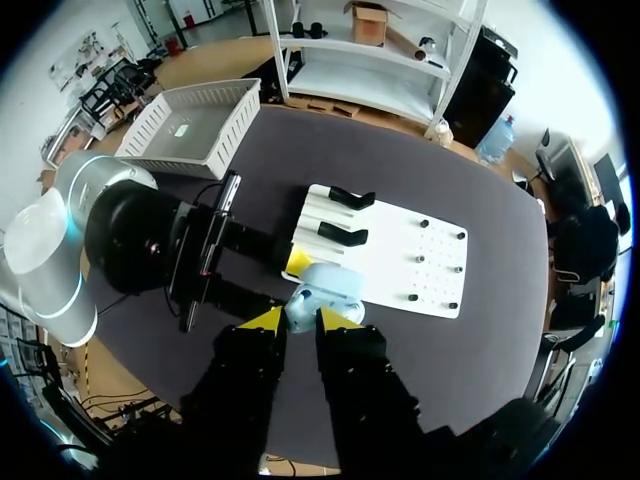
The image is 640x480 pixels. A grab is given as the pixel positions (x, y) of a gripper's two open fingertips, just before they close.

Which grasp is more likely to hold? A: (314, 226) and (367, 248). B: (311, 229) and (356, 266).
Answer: A

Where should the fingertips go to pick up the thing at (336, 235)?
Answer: [[337, 251], [344, 224]]

